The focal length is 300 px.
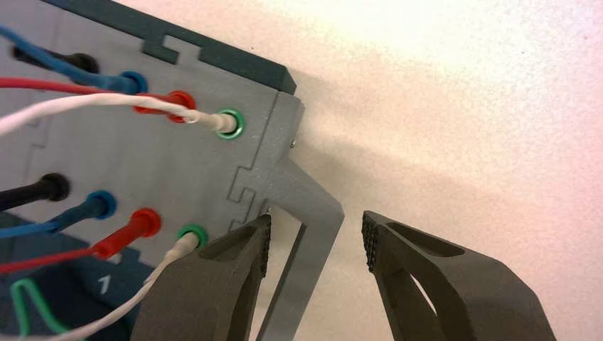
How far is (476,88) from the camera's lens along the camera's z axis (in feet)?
0.691

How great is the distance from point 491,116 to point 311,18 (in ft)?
0.475

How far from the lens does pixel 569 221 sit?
22.0cm

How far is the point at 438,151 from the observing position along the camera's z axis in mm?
218

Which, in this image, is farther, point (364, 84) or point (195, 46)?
point (364, 84)

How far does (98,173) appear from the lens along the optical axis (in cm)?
13.5

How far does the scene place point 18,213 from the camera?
0.464 feet

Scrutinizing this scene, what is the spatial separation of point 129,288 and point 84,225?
3.6 cm

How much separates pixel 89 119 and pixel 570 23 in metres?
0.293

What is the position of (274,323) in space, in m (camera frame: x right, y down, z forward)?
(-0.012, 0.072, 0.143)

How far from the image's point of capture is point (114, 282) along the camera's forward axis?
5.68 inches

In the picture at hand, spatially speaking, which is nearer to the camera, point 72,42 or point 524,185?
point 72,42

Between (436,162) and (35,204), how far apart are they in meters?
0.238

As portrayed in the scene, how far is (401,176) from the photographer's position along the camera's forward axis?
222mm

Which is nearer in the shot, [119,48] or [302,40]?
[119,48]

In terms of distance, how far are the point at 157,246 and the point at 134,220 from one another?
1.7cm

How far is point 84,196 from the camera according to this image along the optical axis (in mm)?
138

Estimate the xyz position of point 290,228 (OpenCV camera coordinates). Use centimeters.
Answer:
(-0.7, 4.4, 23.0)

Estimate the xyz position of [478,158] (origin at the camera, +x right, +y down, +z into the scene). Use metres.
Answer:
(0.130, -0.010, 0.217)

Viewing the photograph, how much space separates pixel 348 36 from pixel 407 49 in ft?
0.138

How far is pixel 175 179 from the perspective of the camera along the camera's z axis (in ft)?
0.437
